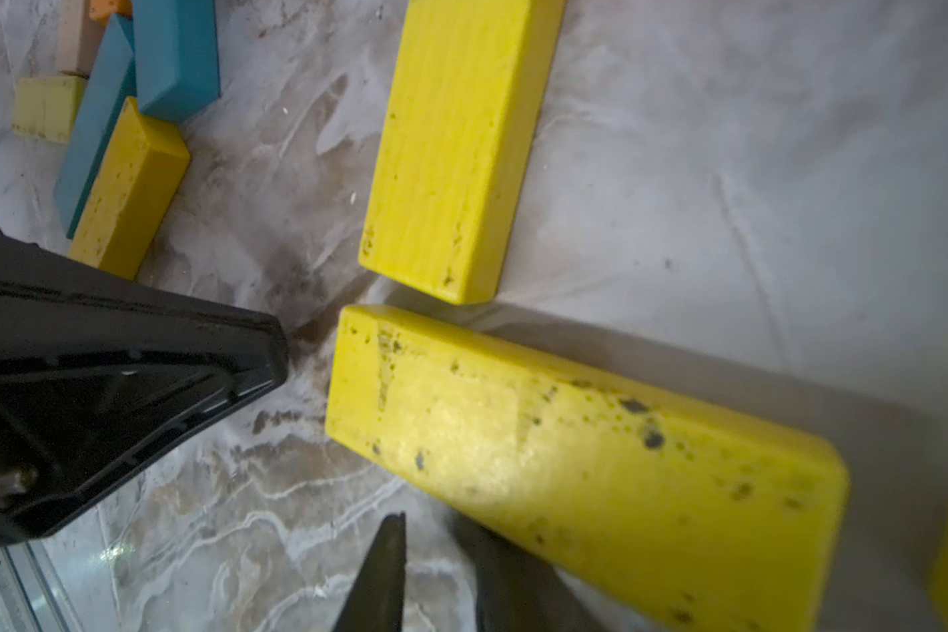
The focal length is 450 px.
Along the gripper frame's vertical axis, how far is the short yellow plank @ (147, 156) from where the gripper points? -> You'd move 0.054 m up.
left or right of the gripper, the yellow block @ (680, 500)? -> right
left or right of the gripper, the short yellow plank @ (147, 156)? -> left
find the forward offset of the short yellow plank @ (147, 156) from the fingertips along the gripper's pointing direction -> The short yellow plank @ (147, 156): 0.096 m.
